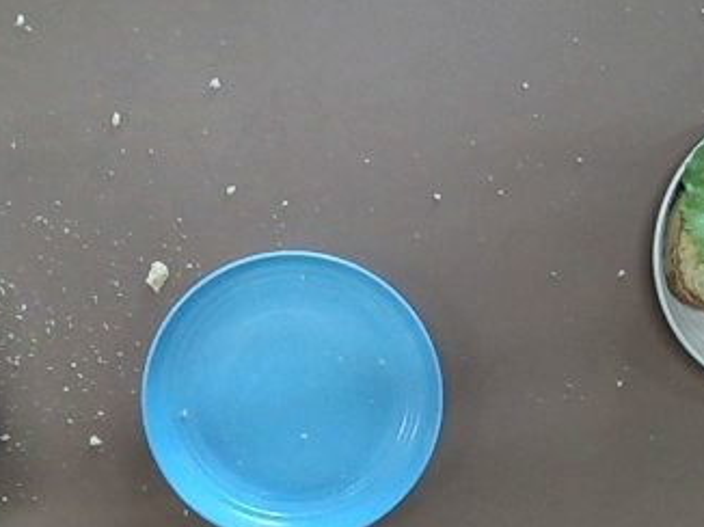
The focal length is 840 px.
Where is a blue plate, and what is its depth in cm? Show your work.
Pixel: (292, 385)
Endpoints: (143, 398), (441, 398)
Apparent size = 441 - 143 = 298 px
Real size ≈ 19.7 cm
Distance = focal length × real size / apparent size = 840 × 19.7 / 298 = 55.5 cm
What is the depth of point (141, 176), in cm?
55.1
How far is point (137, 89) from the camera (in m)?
0.543
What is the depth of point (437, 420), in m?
0.557
